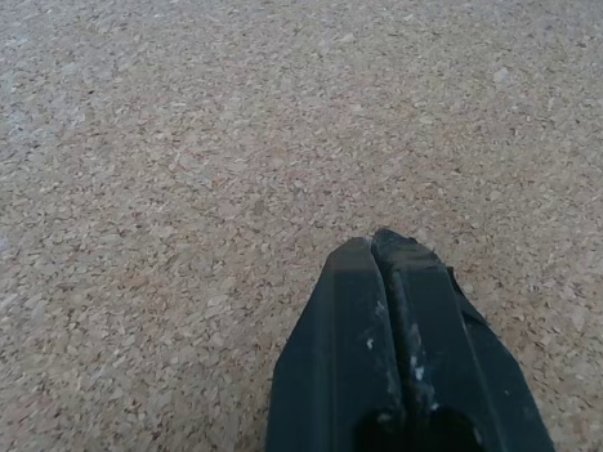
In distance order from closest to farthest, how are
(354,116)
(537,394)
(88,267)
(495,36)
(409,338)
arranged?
(409,338) → (537,394) → (88,267) → (354,116) → (495,36)

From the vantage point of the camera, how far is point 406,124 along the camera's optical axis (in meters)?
0.134

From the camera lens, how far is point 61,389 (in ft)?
0.310

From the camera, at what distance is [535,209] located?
0.376ft

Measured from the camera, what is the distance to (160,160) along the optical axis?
129 millimetres

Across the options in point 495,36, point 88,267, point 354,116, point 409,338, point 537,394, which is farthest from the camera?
point 495,36

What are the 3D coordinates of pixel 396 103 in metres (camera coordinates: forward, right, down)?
(0.140, 0.026, -0.034)

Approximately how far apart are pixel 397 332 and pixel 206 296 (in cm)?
4.8

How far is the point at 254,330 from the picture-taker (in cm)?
10.0

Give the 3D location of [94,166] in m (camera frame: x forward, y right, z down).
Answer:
(0.128, -0.051, -0.015)

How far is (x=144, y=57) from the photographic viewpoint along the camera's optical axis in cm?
15.7

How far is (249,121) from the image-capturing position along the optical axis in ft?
0.449

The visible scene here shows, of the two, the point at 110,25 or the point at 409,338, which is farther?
the point at 110,25

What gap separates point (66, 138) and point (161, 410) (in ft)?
0.261

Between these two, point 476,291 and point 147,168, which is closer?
point 476,291

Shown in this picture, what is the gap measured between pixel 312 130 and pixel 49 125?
70 millimetres

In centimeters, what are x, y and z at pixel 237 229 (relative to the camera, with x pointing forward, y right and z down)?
(11.4, -1.4, 0.1)

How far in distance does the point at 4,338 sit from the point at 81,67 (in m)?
0.088

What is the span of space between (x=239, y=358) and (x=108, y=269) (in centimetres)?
3.5

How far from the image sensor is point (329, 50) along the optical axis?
15.7 cm

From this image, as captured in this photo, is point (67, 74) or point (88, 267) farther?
point (67, 74)

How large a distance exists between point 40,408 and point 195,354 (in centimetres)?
2.8

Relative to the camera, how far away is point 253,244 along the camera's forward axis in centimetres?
11.2
